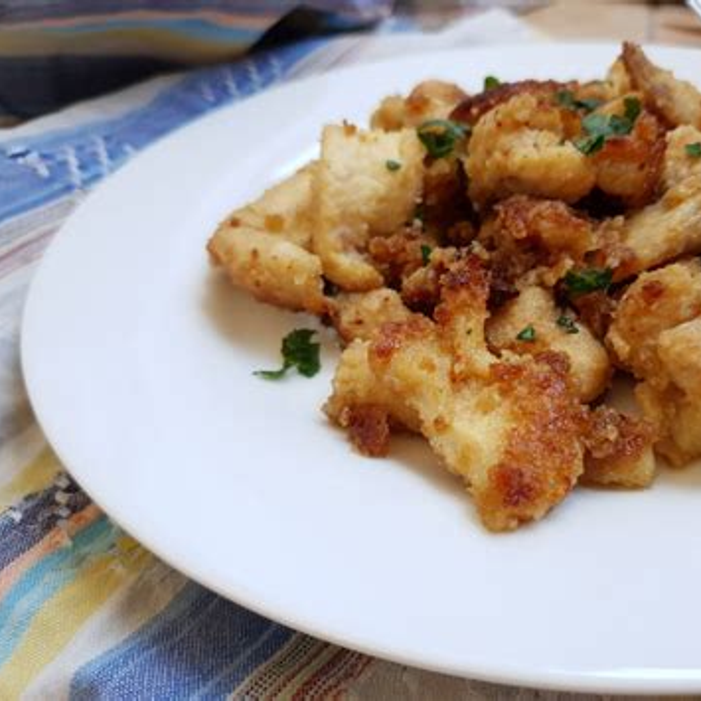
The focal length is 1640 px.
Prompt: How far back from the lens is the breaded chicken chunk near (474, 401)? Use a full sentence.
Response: The distance from the camera to the breaded chicken chunk near (474, 401) is 14.2 inches.

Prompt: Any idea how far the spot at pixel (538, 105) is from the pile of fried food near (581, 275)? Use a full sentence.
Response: The spot at pixel (538, 105) and the pile of fried food near (581, 275) sit about 1.8 inches from each other.

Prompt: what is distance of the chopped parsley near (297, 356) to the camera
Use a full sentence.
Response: Looking through the camera, the chopped parsley near (297, 356) is about 15.8 inches away.

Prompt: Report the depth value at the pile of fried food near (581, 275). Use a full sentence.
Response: Judging by eye, the pile of fried food near (581, 275) is 15.2 inches from the camera.

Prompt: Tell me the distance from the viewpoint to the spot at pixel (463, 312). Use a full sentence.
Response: Judging by eye, the spot at pixel (463, 312) is 14.8 inches from the camera.

